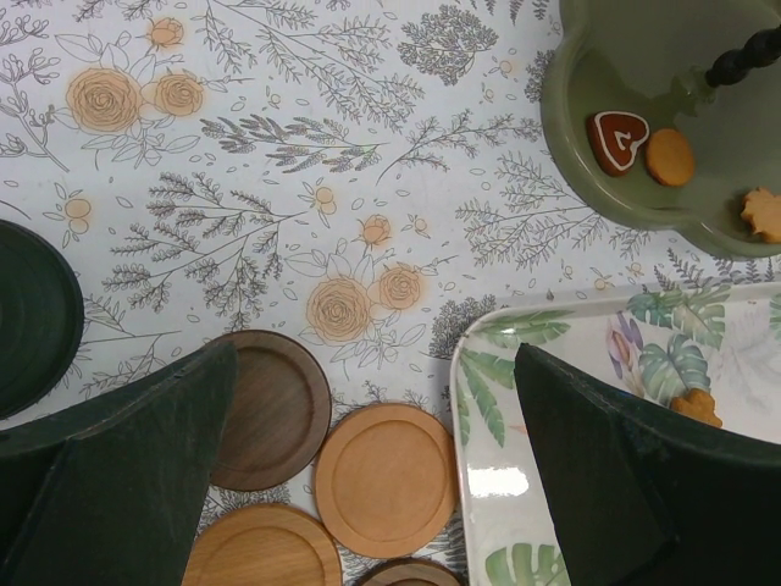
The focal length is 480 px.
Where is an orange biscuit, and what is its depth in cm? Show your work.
Pixel: (668, 153)
Opposite edges: (670, 128), (670, 186)
Size in pixels = 186 - 128 = 58 px
Real size ≈ 4.4 cm
Depth = focal length · real size / size in pixels = 480 · 4.4 / 58 = 36.4 cm
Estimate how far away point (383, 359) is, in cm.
29.5
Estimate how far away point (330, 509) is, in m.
0.272
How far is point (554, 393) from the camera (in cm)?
11.9
